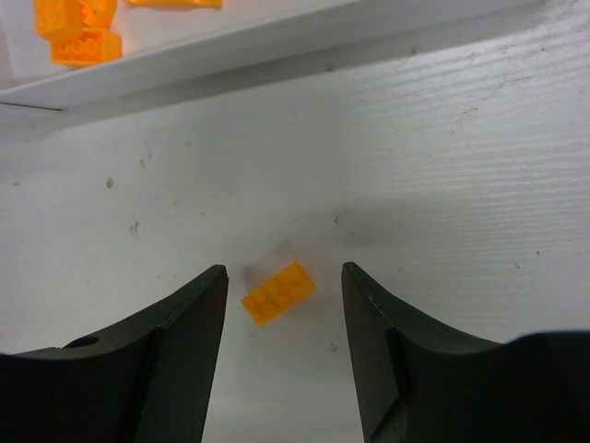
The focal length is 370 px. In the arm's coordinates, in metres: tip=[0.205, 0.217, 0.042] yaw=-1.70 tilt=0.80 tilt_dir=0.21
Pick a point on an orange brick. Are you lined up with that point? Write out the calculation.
Orange brick: pixel (289, 286)
Going straight down, the gripper lands at: (299, 261)
Error right in the image ≈ -0.003 m
Error up in the image ≈ -0.010 m
Image right, in the arm's axes = (cos(yaw), sin(yaw)) = (cos(-1.70), sin(-1.70)) = (-0.129, -0.992)
Image up, in the arm's axes = (-sin(yaw), cos(yaw)) = (0.992, -0.129)
Move = error right · image right + error up · image up = -0.003 · (-0.129, -0.992) + (-0.010) · (0.992, -0.129) = (-0.010, 0.004) m
Target = tip + move = (0.205, 0.217) + (-0.010, 0.004) = (0.195, 0.221) m
Length of the move = √((-0.010)² + 0.004²) = 0.011 m
Lined up (within 0.02 m)? 0.011 < 0.02, so yes
